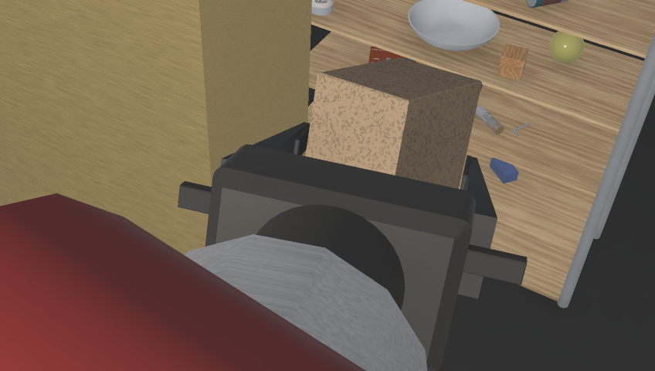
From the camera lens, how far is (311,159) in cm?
28.6

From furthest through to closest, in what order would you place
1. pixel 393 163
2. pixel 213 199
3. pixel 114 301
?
pixel 393 163 → pixel 213 199 → pixel 114 301

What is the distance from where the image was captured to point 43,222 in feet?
0.487

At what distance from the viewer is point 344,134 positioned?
0.381 m

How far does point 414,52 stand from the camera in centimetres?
143.4

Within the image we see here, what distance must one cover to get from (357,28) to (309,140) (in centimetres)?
111.8

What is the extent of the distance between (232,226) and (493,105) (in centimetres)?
134.7

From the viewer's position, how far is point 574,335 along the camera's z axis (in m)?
1.534

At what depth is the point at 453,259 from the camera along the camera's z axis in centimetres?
25.6

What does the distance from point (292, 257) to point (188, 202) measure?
127 mm

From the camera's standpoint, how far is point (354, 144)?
379 mm

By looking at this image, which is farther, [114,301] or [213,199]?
[213,199]

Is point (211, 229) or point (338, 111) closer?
point (211, 229)

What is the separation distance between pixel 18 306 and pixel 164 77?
1093 millimetres

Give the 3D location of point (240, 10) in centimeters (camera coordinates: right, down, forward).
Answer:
(-12.0, -24.3, 117.5)

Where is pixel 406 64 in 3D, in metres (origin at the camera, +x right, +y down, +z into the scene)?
(0.040, -0.061, 0.426)

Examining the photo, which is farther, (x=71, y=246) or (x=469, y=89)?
(x=469, y=89)

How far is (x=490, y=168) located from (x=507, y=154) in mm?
181

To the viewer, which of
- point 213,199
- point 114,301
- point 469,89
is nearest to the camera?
point 114,301

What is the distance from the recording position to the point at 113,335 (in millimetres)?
125

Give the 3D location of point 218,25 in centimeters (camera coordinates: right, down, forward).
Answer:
(-14.6, -21.4, 113.8)

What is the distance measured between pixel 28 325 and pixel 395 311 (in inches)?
3.59

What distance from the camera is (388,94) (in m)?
0.364
